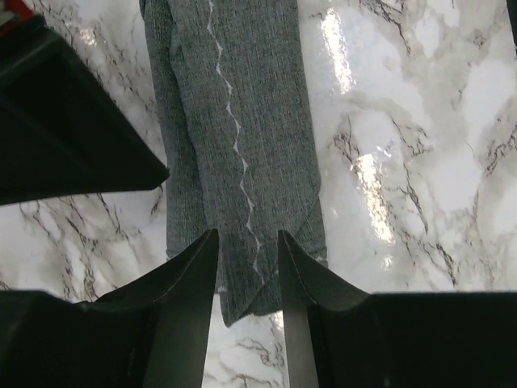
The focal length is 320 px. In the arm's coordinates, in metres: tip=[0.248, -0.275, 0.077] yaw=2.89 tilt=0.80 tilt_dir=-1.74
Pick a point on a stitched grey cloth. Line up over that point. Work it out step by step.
Stitched grey cloth: at (229, 77)
Where the gripper would land: (252, 228)
Error right in the image ≈ -0.015 m
Error up in the image ≈ 0.085 m
Image right, in the arm's axes = (cos(yaw), sin(yaw)) = (cos(2.89), sin(2.89)) = (-0.969, 0.249)
Image up, in the arm's axes = (-sin(yaw), cos(yaw)) = (-0.249, -0.969)
Move = error right × image right + error up × image up = -0.015 × (-0.969, 0.249) + 0.085 × (-0.249, -0.969) = (-0.007, -0.086) m
Target = tip + move = (0.248, -0.275) + (-0.007, -0.086) = (0.241, -0.361) m
Distance to move = √((-0.007)² + (-0.086)²) = 0.086 m
Lined up to begin with (within 0.02 m)? 0.086 ≥ 0.02, so no
